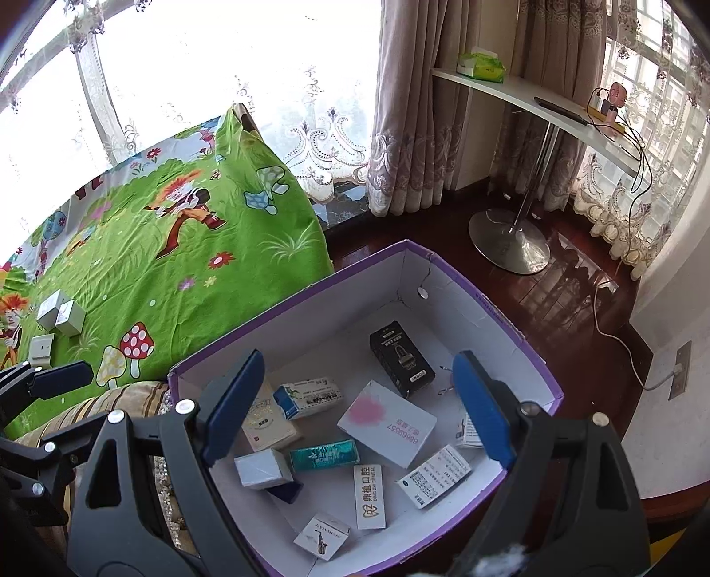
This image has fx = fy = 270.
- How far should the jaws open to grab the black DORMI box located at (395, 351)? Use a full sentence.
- A gripper closing on the black DORMI box located at (395, 351) needs an opening of about 4.3 cm.
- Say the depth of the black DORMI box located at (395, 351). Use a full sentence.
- From the lens, the black DORMI box located at (395, 351) is about 29.9 cm away.
